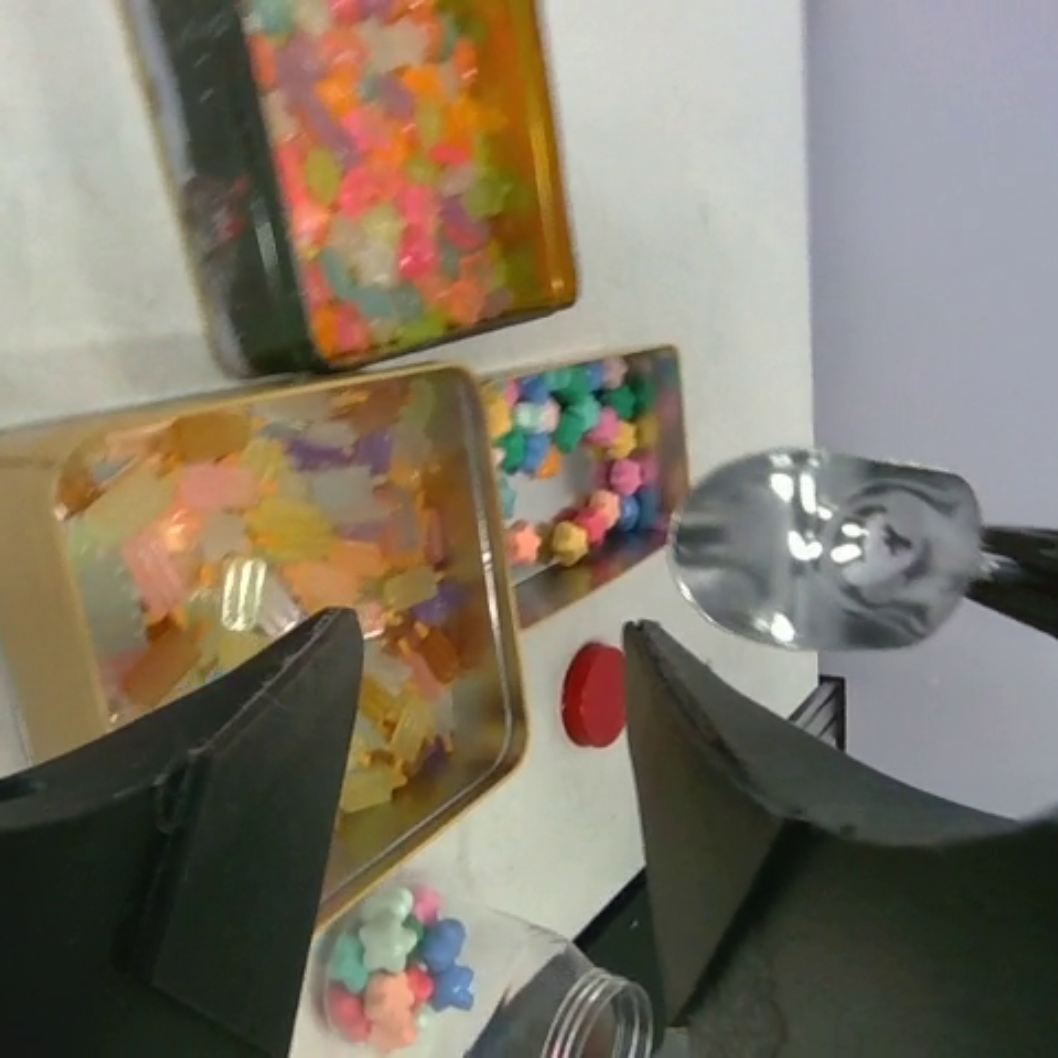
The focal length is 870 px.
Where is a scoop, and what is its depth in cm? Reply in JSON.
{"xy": [803, 549], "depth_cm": 23.5}
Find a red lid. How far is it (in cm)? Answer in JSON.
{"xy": [594, 688], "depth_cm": 52.0}
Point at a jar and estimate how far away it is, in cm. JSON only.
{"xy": [437, 975], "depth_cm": 38.4}
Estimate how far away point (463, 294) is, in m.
0.400
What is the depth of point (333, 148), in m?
0.339
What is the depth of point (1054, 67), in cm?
72.2
